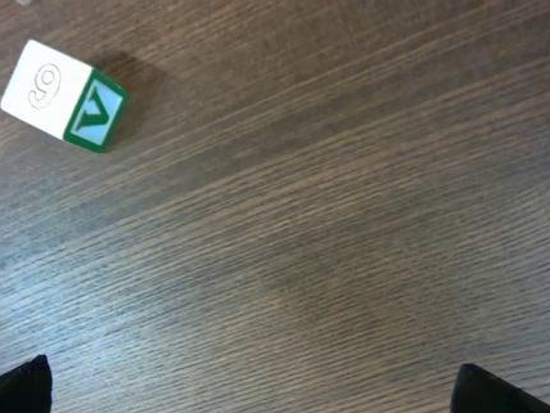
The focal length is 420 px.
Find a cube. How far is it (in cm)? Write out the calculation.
Location: (63, 97)
Edge pixels: (48, 133), (81, 62)
Apparent size = sqrt((81 - 48)**2 + (133 - 62)**2) = 78 px
Real size ~ 2.9 cm
Depth = focal length * real size / apparent size = 420 * 2.9 / 78 = 15.6 cm
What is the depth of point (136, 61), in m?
0.180
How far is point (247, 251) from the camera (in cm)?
17.1
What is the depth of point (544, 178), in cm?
15.3
